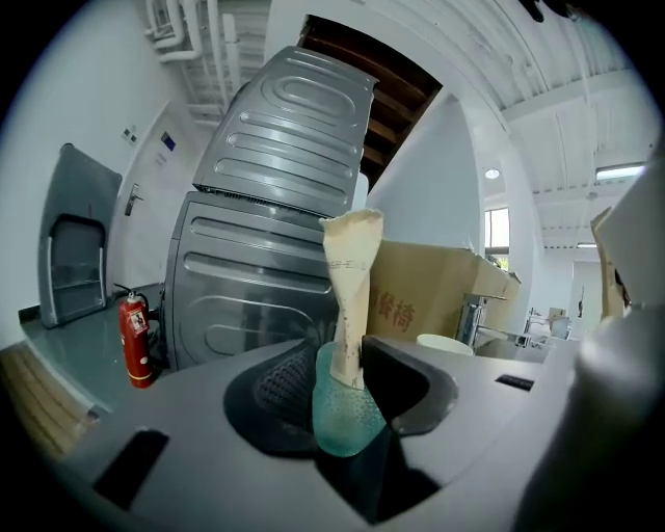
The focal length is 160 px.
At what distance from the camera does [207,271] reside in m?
0.341

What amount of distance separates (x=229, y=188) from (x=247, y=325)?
374 millimetres

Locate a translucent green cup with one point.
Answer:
(348,410)

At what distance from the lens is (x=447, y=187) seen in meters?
0.959

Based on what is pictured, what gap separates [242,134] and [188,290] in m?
0.463

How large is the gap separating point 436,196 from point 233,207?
132.5 cm

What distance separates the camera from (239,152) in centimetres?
34.5

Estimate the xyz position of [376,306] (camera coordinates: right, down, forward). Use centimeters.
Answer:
(16.0, 16.1, 57.0)

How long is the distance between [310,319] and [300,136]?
0.559m

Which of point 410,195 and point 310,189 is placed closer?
point 310,189

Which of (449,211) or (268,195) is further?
(449,211)

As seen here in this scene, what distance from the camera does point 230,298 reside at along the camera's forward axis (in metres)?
0.364

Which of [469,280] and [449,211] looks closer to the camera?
[469,280]

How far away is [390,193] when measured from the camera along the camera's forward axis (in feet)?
5.414

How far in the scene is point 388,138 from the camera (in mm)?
1294

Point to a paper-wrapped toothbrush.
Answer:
[350,282]

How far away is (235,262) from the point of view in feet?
1.204

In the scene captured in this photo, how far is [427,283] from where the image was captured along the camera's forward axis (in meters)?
0.403

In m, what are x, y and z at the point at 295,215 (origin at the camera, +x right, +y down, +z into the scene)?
(-0.105, -0.131, 0.411)
